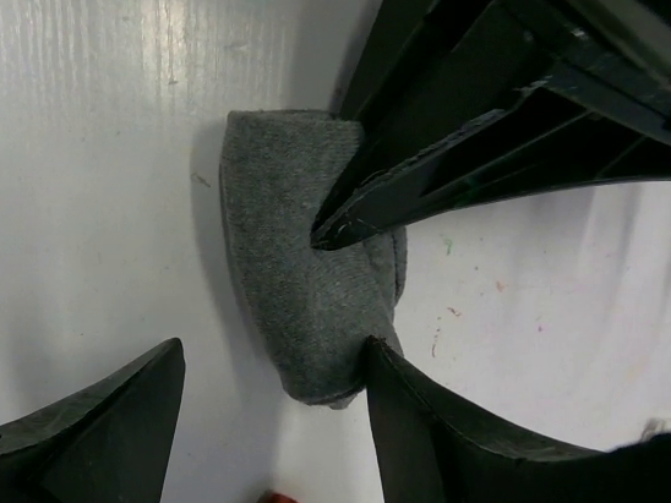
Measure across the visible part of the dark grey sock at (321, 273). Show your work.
Real size ~ 9.5 cm
Endpoints: (296, 111), (342, 405)
Size in pixels = sqrt((342 - 296)**2 + (405 - 111)**2) = 298 px
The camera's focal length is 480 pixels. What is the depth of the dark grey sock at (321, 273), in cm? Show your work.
Distance from the camera = focal length * real size / size in pixels = 480 * 9.5 / 298 = 15.3 cm
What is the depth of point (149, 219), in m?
0.149
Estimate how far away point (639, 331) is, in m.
0.278
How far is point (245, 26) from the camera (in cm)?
14.6
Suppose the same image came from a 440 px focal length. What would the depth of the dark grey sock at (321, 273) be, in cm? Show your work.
Distance from the camera = focal length * real size / size in pixels = 440 * 9.5 / 298 = 14.0 cm
